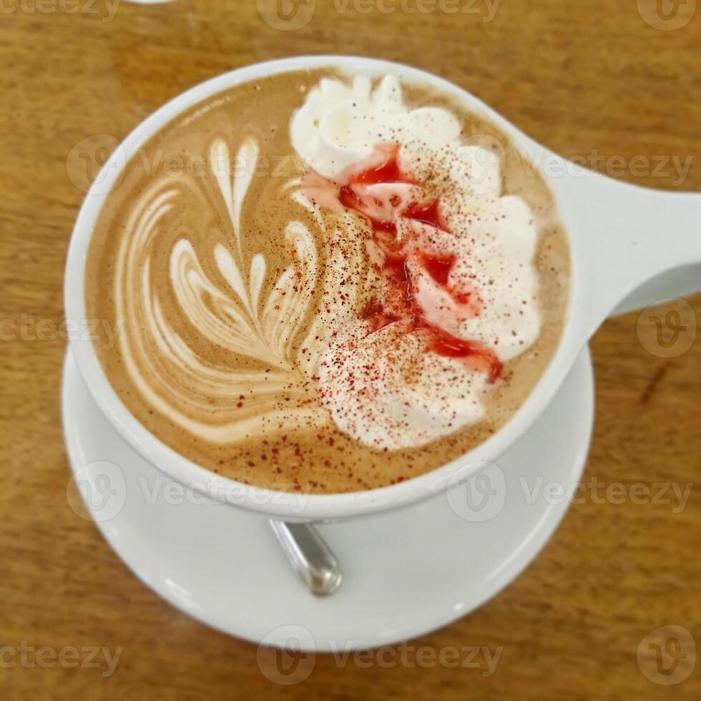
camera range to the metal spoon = 26.1 centimetres.
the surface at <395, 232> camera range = 24.9 centimetres.
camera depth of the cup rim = 22.5 centimetres.
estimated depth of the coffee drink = 24.3 centimetres.
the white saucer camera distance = 26.7 centimetres.
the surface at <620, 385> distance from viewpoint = 29.4 centimetres.
